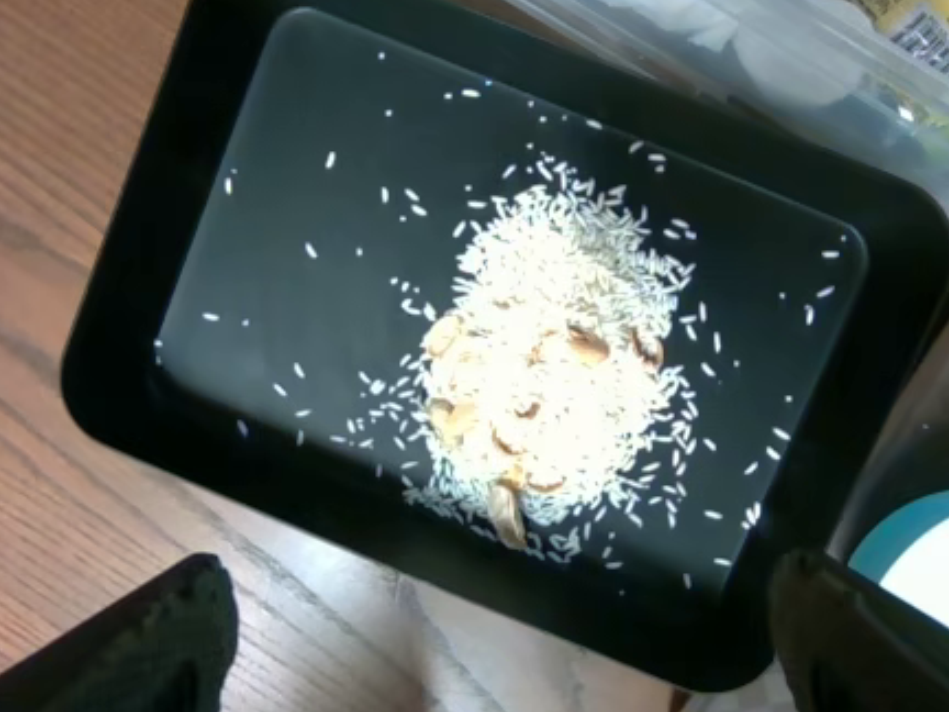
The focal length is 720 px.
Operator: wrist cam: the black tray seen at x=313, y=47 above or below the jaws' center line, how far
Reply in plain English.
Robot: Just 52 mm up.
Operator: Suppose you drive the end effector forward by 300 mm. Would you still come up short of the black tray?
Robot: no
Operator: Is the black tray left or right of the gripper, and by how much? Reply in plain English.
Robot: Roughly 72 mm left for the black tray.
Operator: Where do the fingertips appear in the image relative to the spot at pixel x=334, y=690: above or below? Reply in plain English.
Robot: The fingertips appear above the spot at pixel x=334, y=690 in the image.
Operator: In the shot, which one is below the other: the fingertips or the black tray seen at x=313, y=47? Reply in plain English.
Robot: The fingertips appear below the black tray seen at x=313, y=47 in the shot.
